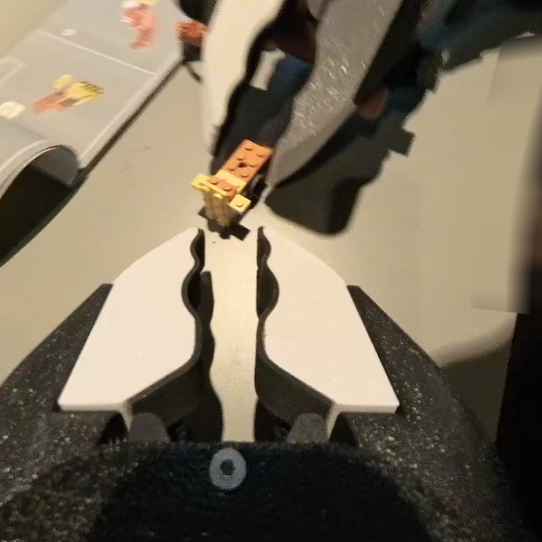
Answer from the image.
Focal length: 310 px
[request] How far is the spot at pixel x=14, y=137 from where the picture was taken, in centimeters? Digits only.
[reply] 14.7
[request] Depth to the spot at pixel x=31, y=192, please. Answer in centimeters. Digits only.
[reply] 17.4
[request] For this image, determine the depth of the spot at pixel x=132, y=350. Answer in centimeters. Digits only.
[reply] 7.0
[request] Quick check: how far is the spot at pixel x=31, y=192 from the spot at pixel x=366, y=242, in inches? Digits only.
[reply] 8.0
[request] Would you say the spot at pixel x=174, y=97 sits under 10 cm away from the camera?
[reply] No
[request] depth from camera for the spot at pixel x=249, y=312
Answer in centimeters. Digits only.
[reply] 16.1
